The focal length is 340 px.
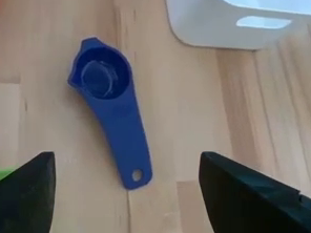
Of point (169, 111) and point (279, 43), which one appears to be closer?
point (169, 111)

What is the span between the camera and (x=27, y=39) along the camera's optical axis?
0.30 m

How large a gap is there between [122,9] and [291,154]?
0.24 meters

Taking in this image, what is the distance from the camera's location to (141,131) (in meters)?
0.30

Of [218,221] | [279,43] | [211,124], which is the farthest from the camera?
[279,43]

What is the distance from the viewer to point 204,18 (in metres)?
0.33

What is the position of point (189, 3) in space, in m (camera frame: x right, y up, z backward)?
(0.031, 0.108, -0.330)

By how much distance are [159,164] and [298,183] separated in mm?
159

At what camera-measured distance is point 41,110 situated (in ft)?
0.93

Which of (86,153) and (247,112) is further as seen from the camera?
(247,112)

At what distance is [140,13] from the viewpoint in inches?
14.25

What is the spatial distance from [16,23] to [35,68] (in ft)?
0.16

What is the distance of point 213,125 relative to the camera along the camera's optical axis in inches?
14.06

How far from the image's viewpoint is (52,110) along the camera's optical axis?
28.8 centimetres

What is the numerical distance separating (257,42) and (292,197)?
1.096ft

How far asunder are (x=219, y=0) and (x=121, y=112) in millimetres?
128

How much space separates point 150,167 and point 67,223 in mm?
85

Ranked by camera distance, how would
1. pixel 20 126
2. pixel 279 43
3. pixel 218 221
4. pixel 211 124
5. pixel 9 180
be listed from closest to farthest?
pixel 9 180 → pixel 218 221 → pixel 20 126 → pixel 211 124 → pixel 279 43

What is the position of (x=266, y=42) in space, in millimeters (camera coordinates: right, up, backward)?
(119, 82, -392)

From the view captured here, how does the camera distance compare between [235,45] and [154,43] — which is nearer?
[154,43]

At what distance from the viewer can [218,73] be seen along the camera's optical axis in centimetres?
38.0

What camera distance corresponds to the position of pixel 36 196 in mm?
78

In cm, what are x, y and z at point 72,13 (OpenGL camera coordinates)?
(-8.2, 10.3, -32.7)
